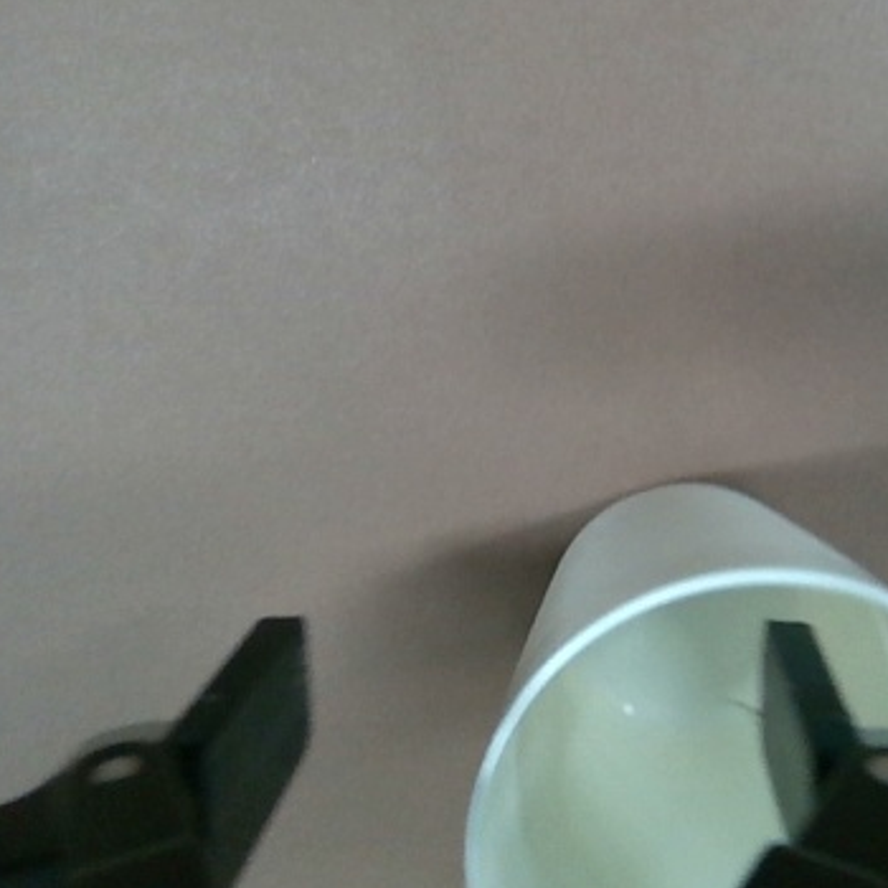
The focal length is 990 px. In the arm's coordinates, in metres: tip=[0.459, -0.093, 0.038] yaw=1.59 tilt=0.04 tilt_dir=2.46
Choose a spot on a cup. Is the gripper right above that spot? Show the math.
Cup: at (622, 792)
Where the gripper would land: (532, 692)
Offset right in the image ≈ 0.016 m
Offset up in the image ≈ -0.032 m
Image right, in the arm's axes = (cos(yaw), sin(yaw)) = (cos(1.59), sin(1.59)) = (-0.019, 1.000)
Image up, in the arm's axes = (-sin(yaw), cos(yaw)) = (-1.000, -0.019)
Move = offset right × image right + offset up × image up = 0.016 × (-0.019, 1.000) + (-0.032) × (-1.000, -0.019) = (0.032, 0.017) m
Target = tip + move = (0.459, -0.093) + (0.032, 0.017) = (0.491, -0.076) m
Length of the move = √(0.032² + 0.017²) = 0.036 m
Lined up (within 0.02 m)? 0.036 ≥ 0.02, so no
